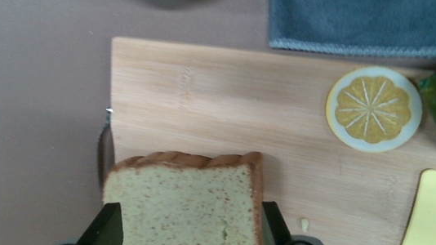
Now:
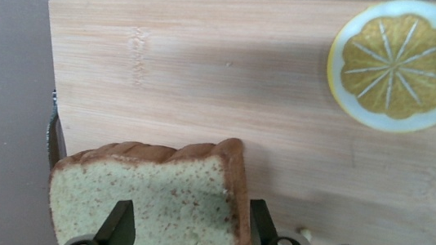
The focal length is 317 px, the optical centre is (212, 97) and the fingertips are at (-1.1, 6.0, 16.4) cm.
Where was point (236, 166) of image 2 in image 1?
[259, 172]
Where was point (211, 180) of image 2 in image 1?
[240, 181]
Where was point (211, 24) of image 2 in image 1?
[245, 69]
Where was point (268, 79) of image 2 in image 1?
[283, 111]
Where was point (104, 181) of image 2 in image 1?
[153, 181]
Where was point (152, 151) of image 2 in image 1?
[193, 159]
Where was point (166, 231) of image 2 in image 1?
[202, 219]
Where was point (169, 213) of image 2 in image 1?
[205, 206]
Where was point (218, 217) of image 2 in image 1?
[243, 208]
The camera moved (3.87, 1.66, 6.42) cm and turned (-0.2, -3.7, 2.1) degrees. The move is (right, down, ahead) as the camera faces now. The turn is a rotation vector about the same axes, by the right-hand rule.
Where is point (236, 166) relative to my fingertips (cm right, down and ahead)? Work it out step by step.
Same point in image 1: (259, 172)
Lens distortion: small
With the camera's turn undone = (259, 172) rotated by (0.2, 3.7, -2.1) degrees = (283, 170)
Parallax in x = 283 − 236 = 47 px
Pixels from centre = 283 − 212 = 71 px
Depth = (focal length × move right − pixels from centre × move ahead) / parallax = (317 × 3.87 − 71 × 6.42) / 47 = (1226.79 − 455.82) / 47 = 770.97 / 47 = 16.4 cm
Right of the camera = (x − centre x) × depth / focal length = (236 − 212) × 16.4 / 317 = 1.2 cm
Down from the camera = (y − centre y) × depth / focal length = (166 − 97) × 16.4 / 317 = 3.6 cm
Offset = (right, down, depth) − fingertips = (1.2, 3.6, 16.4) − (-1.1, 6.0, 16.4) = (2.3, -2.4, 0.0) cm
Between the fingers? no
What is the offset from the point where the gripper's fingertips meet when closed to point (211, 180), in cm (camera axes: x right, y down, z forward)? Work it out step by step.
Same point in image 1: (240, 181)
Lens distortion: small
With the camera's turn undone = (240, 181) rotated by (0.2, 3.7, -2.1) degrees = (264, 179)
Parallax in x = 264 − 211 = 53 px
Pixels from centre = 264 − 212 = 52 px
Depth = (focal length × move right − pixels from centre × move ahead) / parallax = (317 × 3.87 − 52 × 6.42) / 53 = (1226.79 − 333.84) / 53 = 892.95 / 53 = 16.8 cm
Right of the camera = (x − centre x) × depth / focal length = (211 − 212) × 16.8 / 317 = -0.1 cm
Down from the camera = (y − centre y) × depth / focal length = (180 − 97) × 16.8 / 317 = 4.4 cm
Offset = (right, down, depth) − fingertips = (-0.1, 4.4, 16.8) − (-1.1, 6.0, 16.4) = (1.0, -1.6, 0.4) cm
Between the fingers? maybe
